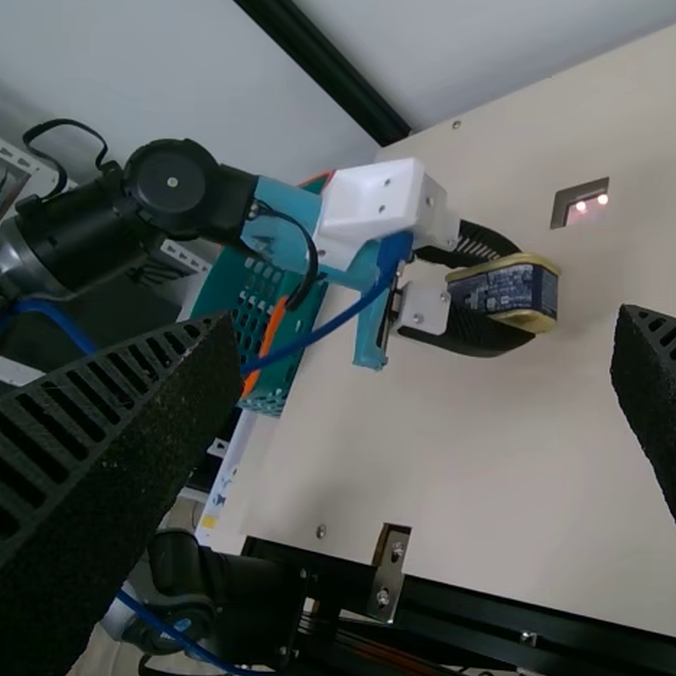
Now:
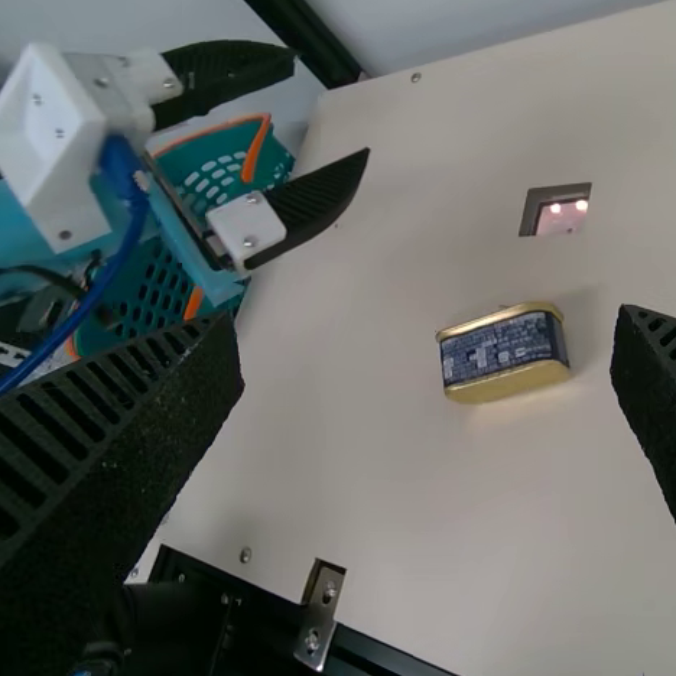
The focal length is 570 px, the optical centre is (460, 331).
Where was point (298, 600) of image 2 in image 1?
[369, 562]
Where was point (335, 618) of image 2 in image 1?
[403, 572]
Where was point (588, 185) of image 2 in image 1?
[606, 180]
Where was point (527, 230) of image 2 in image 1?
[557, 225]
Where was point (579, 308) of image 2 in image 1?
[606, 277]
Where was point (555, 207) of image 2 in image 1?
[580, 205]
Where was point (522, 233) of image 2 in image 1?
[552, 227]
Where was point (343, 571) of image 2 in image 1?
[408, 530]
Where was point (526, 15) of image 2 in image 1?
[547, 63]
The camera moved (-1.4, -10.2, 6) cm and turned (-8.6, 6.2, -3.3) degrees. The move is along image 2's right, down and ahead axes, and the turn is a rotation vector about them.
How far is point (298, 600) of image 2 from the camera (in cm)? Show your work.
In image 1: (369, 562)
Lens distortion: small
Without the rotation = (369, 562) rotated by (8.6, -6.2, 3.3) degrees = (300, 465)
Disparity in y = 465 - 600 = -135 px
Pixels from centre = 465 - 331 = 134 px
Depth = (focal length * move down - pixels from centre * move ahead) / disparity = (570 * (-10.2) - 134 * 6) / (-135) = (-5814 - 804) / (-135) = -6618 / (-135) = 49.0 cm
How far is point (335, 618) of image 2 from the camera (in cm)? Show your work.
In image 1: (403, 572)
Lens distortion: small
Without the rotation = (403, 572) rotated by (8.6, -6.2, 3.3) degrees = (333, 474)
Disparity in y = 474 - 618 = -144 px
Pixels from centre = 474 - 331 = 143 px
Depth = (focal length * move down - pixels from centre * move ahead) / disparity = (570 * (-10.2) - 143 * 6) / (-144) = (-5814 - 858) / (-144) = -6672 / (-144) = 46.3 cm
